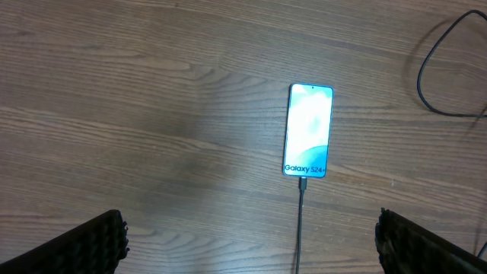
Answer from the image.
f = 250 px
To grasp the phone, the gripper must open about 0.07 m.
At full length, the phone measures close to 0.16 m.
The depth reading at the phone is 0.42 m.
